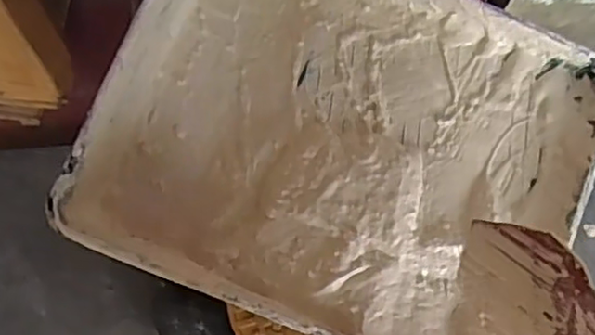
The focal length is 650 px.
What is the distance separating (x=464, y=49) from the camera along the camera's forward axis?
0.515 metres

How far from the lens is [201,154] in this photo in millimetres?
532

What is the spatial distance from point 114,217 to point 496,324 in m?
0.303

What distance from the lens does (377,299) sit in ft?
1.525

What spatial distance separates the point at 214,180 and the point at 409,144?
15.8cm

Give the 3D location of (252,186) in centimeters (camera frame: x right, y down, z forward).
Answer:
(-3.5, 1.5, 51.5)

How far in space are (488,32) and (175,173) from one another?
275mm

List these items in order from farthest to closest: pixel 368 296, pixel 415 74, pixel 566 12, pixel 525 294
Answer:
pixel 566 12
pixel 415 74
pixel 368 296
pixel 525 294

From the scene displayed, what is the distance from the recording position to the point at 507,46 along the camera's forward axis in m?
0.507

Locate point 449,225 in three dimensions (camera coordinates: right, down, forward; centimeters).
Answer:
(11.6, 4.5, 48.9)

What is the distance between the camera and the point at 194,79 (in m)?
0.541

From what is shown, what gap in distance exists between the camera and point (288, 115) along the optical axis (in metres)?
0.520

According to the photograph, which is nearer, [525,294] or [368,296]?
[525,294]

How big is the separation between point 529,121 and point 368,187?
0.140m

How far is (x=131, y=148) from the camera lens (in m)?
0.533

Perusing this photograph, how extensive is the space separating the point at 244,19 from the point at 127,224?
0.630 ft

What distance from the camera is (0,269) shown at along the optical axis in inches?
37.94

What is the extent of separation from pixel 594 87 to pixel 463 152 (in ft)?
0.381

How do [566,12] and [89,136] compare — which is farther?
[566,12]

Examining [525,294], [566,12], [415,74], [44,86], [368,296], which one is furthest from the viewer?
[44,86]

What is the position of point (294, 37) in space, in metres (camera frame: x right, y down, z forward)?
(-0.002, -0.106, 0.533)

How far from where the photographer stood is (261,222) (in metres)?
0.502
